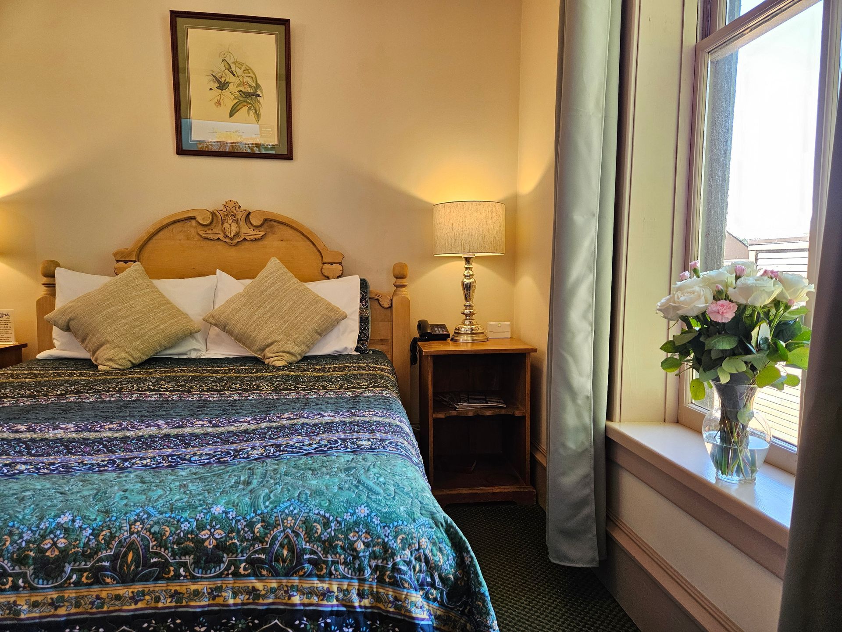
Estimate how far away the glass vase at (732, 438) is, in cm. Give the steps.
Opposite edges: (732, 379), (732, 482)
True size parallel to the image plane ≈ 24.2 cm
Apparent size = 482 − 379 = 103 px
Focal length ≈ 500 px
Distance = focal length × true size / apparent size = 500 × 24.2 / 103 = 117.5 cm
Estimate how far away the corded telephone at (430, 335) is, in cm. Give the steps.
Opposite edges: (410, 362), (449, 331)
True size parallel to the image plane ≈ 26.0 cm
Apparent size = √((449 − 410)² + (362 − 331)²) = 50 px
Distance = focal length × true size / apparent size = 500 × 26.0 / 50 = 260.0 cm
